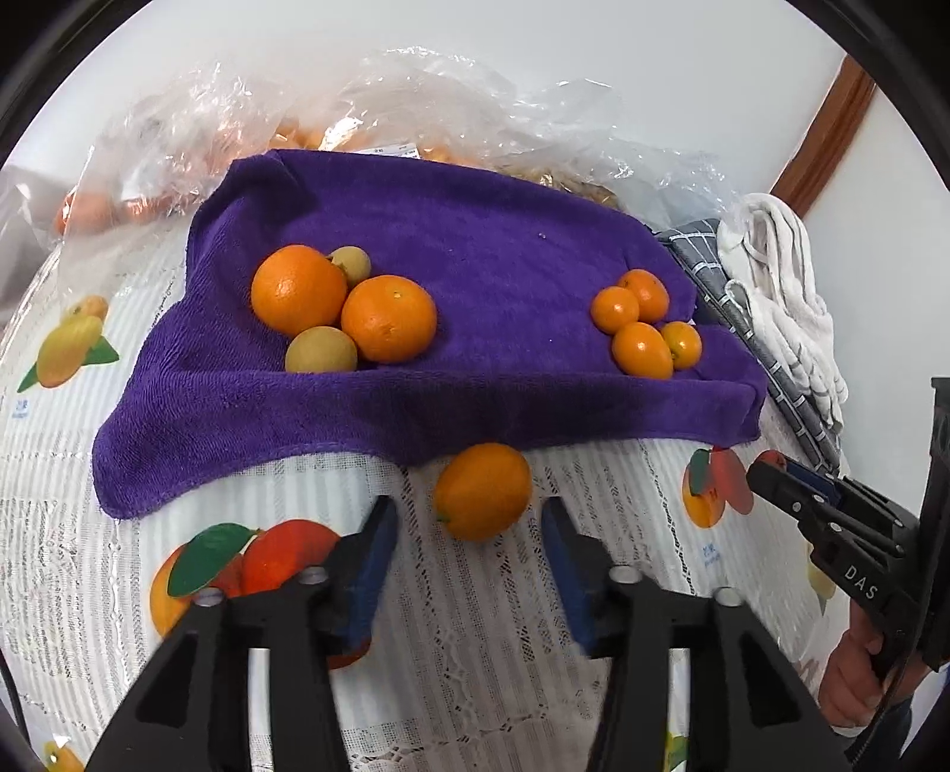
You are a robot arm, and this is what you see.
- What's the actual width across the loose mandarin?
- 3.5 centimeters
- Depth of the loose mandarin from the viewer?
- 11.4 centimeters
